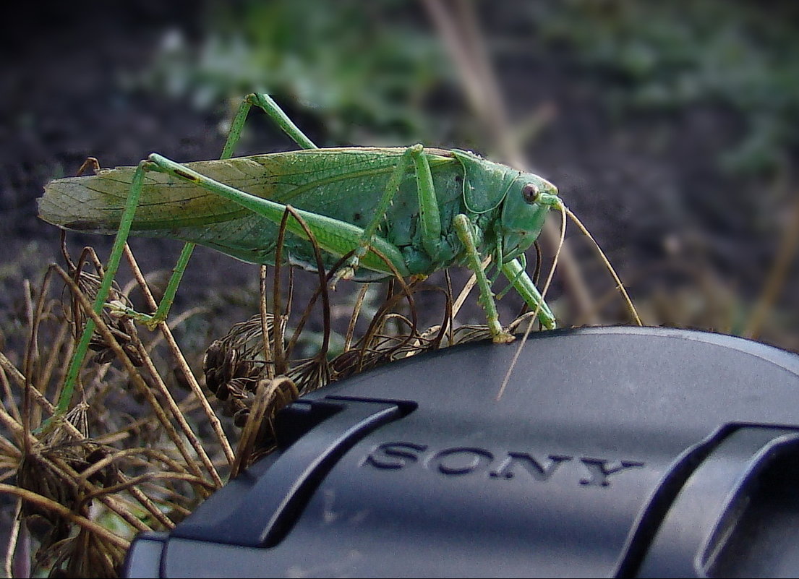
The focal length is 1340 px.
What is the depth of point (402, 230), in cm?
13.2
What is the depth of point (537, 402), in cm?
9.4
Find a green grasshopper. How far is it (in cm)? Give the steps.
Position in the image: (334, 206)
Edge pixels: (43, 206), (562, 206)
Size in the image = 562 − 43 = 519 px
True size ≈ 5.0 cm
Depth = focal length × true size ÷ size in the image = 1340 × 5.0 ÷ 519 = 12.9 cm
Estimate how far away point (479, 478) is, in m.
0.09
